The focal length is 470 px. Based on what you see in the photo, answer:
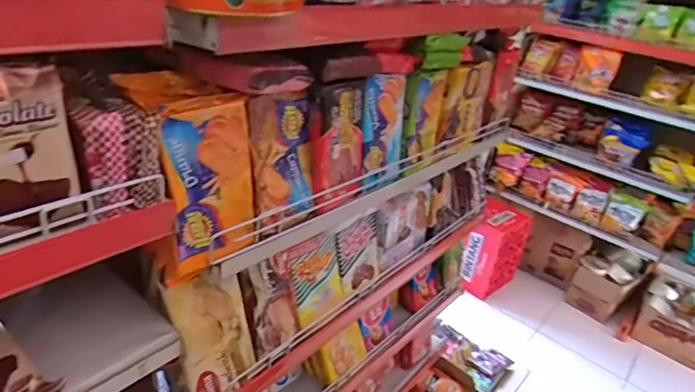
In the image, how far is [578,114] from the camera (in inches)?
84.85

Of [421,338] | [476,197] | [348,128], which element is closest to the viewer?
[348,128]

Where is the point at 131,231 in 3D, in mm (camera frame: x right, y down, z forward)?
(-230, 38, 501)

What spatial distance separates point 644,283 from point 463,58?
74.33 inches

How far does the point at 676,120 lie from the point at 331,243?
176.7 centimetres

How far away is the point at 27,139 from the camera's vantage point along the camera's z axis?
14.83 inches

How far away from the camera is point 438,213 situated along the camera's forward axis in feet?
3.542

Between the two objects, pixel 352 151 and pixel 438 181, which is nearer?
pixel 352 151

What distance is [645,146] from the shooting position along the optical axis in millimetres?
1927

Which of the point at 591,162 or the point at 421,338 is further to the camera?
the point at 591,162

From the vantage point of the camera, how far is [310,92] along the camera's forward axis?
636 mm

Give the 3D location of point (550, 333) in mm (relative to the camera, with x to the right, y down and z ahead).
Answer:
(901, 611, 2091)

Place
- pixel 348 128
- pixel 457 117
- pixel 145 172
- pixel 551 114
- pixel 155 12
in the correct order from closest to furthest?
pixel 155 12 < pixel 145 172 < pixel 348 128 < pixel 457 117 < pixel 551 114

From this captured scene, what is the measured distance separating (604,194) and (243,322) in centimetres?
190.1

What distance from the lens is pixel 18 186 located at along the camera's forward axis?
0.389 m

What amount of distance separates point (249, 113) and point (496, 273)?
6.390ft

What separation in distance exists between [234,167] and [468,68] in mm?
504

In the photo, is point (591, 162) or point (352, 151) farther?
point (591, 162)

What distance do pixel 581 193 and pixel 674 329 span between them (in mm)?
684

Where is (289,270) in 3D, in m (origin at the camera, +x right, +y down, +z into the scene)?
(-0.092, 0.119, 0.749)

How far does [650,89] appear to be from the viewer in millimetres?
1949

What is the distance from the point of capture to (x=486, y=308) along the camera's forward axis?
2330mm

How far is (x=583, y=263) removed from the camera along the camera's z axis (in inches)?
87.90
